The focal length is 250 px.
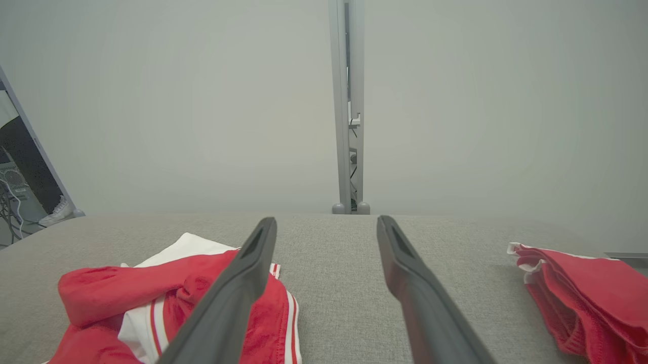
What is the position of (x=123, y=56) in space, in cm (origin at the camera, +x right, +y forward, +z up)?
(-53.3, 64.1, 38.7)

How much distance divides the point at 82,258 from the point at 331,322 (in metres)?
0.413

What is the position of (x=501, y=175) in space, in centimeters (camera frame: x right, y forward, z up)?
(48.0, 66.7, 7.2)

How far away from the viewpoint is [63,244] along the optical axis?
0.432 m

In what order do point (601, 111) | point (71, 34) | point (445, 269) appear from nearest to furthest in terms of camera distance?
point (445, 269) < point (601, 111) < point (71, 34)

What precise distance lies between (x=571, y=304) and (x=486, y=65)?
0.561 meters

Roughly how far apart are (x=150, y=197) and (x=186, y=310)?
82.4cm

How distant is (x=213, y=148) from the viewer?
0.734 metres

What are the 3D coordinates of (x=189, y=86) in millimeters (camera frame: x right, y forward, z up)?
(-361, 660, 309)

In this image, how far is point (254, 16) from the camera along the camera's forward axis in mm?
574

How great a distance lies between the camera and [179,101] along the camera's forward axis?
2.236ft

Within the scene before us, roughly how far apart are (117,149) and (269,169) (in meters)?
0.491

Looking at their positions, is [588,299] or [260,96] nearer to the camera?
[588,299]

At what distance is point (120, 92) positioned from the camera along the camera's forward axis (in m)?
0.686

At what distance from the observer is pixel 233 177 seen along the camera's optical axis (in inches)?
30.38

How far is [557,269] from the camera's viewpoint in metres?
0.222

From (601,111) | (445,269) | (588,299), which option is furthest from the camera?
(601,111)

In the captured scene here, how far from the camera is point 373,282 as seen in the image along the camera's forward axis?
0.295 meters

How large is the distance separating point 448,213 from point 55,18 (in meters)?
1.207

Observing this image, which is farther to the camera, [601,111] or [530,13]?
[601,111]

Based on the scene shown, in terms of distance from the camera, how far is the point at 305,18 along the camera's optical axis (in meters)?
0.565

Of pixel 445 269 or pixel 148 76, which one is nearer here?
pixel 445 269

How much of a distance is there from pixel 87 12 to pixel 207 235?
0.702 metres
